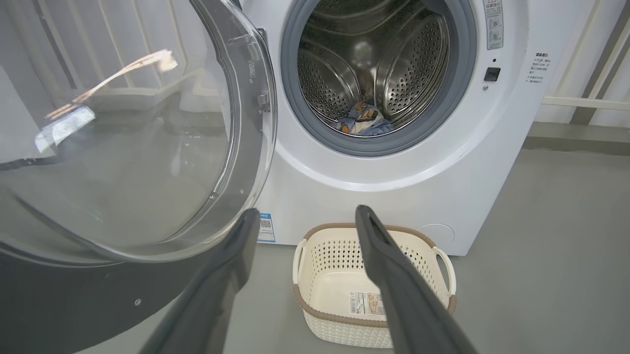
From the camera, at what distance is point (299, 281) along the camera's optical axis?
448 mm

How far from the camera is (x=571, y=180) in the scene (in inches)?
36.31

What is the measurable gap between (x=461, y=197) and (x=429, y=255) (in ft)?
0.471

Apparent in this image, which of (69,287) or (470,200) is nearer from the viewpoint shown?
(69,287)

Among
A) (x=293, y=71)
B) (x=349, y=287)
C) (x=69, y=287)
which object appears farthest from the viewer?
(x=349, y=287)

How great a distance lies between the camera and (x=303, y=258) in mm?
490

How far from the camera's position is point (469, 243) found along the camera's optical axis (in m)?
0.594

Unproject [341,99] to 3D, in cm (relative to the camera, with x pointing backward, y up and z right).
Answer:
(-78.0, 23.3, 8.9)

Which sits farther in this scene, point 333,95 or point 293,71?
point 333,95

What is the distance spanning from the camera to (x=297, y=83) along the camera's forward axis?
0.438 m

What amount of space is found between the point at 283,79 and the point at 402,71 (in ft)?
1.430

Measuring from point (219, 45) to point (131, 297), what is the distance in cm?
30.3

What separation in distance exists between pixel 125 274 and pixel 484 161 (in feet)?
1.922

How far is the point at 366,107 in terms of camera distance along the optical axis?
2.482ft

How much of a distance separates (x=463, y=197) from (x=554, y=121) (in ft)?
4.242

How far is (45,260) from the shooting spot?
169 millimetres

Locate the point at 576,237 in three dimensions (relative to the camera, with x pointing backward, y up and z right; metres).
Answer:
(-0.675, -0.198, 0.783)

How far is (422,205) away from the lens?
54.2 cm

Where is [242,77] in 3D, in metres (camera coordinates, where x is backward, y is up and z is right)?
(-0.349, 0.136, -0.103)

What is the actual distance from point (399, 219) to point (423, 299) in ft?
1.781

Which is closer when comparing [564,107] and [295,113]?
[295,113]

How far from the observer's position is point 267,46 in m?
0.405

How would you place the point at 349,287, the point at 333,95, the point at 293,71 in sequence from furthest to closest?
the point at 333,95
the point at 349,287
the point at 293,71
